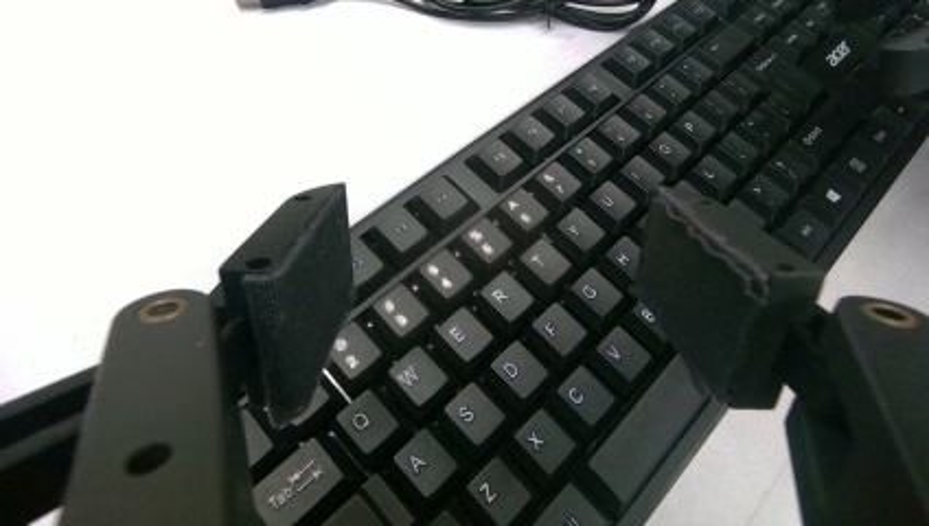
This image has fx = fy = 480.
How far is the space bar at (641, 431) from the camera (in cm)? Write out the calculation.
Actual span ≈ 1.5 cm
Endpoints: (626, 418), (667, 452)
Span in the image = √((667 − 626)² + (452 − 418)²) = 53 px
Distance = focal length × actual span ÷ span in the image = 480 × 1.5 ÷ 53 = 13.6 cm
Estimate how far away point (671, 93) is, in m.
0.201
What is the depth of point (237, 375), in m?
0.076
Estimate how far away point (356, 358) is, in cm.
13.9
